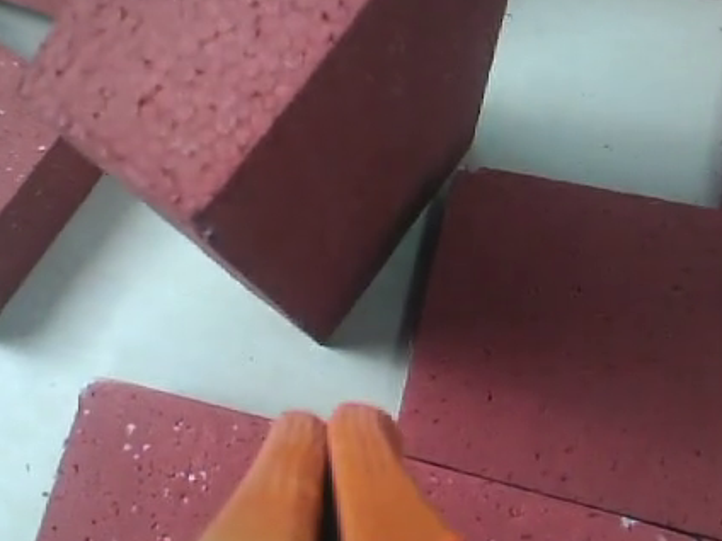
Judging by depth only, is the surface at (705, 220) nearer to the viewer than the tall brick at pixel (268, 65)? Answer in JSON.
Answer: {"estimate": false}
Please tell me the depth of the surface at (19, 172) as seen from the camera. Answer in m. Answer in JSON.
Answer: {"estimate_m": 0.357}
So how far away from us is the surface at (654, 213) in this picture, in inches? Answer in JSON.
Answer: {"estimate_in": 12.9}
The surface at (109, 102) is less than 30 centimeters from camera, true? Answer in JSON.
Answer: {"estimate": true}
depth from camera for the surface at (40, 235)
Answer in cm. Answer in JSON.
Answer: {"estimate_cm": 38.9}
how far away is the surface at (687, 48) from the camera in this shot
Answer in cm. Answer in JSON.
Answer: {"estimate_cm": 38.9}
